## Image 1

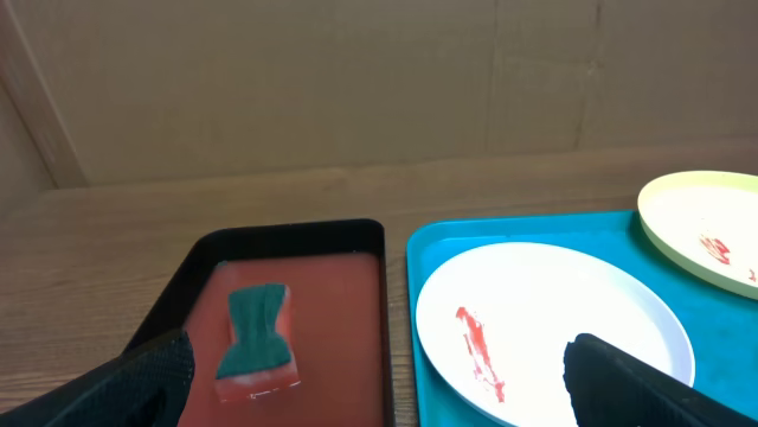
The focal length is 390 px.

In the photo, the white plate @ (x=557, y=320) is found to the right of the gripper.
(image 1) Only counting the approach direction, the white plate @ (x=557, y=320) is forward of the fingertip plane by 16.8 cm.
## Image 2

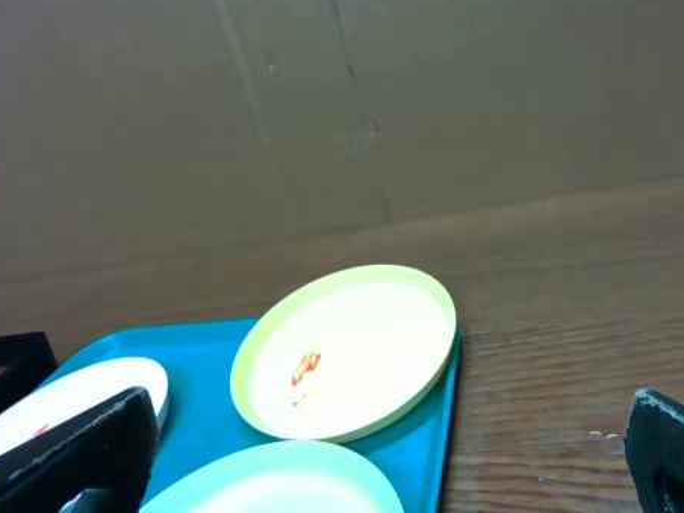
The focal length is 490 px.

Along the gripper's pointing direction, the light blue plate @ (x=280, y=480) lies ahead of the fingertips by 14.2 cm.
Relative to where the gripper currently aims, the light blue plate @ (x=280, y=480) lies 6.8 cm left and 19.3 cm down.
